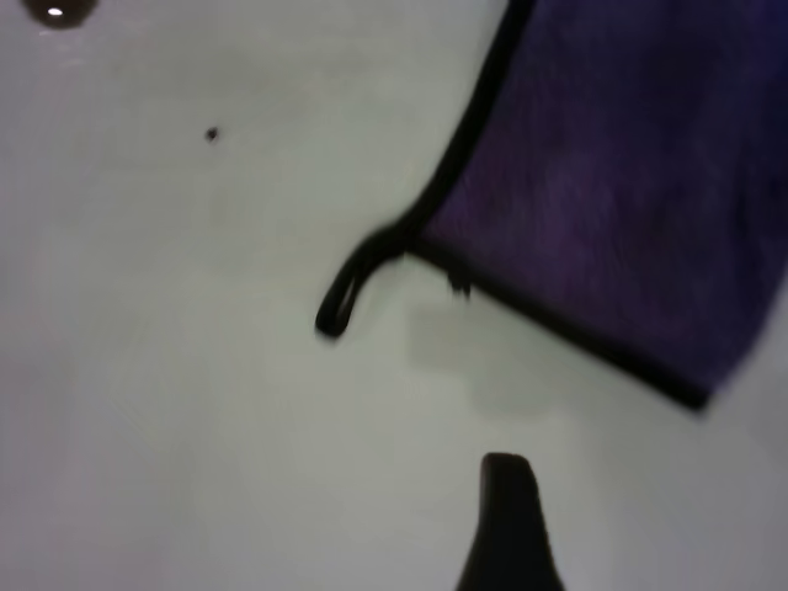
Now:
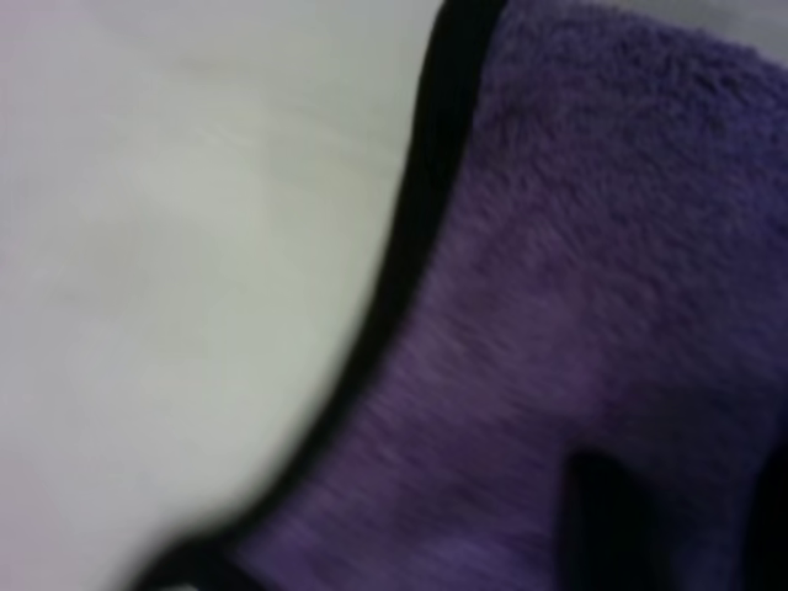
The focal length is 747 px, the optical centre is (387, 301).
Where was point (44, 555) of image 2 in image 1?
[417, 128]
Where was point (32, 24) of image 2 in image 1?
out of view
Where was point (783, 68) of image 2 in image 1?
out of view
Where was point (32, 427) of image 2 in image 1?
[459, 32]
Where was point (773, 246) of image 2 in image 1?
out of view
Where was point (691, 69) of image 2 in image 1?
out of view
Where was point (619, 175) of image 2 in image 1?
out of view
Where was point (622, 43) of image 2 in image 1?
out of view
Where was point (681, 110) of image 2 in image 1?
out of view
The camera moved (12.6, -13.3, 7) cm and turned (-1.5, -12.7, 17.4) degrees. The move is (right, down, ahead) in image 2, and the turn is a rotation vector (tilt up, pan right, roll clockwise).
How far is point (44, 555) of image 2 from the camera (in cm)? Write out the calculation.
Match in image 1: (417, 128)
Lens distortion: small
Without the rotation = (417, 128) rotated by (1.5, 12.7, -17.4) degrees = (526, 76)
Parallax in x = 526 − 44 = 482 px
Pixels from centre = 526 − 387 = 139 px
Depth = (focal length × move right − pixels from centre × move ahead) ÷ parallax = (747 × 12.6 − 139 × 7) ÷ 482 = (9412.2 − 973) ÷ 482 = 8439.2 ÷ 482 = 17.5 cm
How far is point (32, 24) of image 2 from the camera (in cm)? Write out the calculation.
Match in image 1: out of view, so can't triangulate
Depth by eye ≈ 13.9 cm
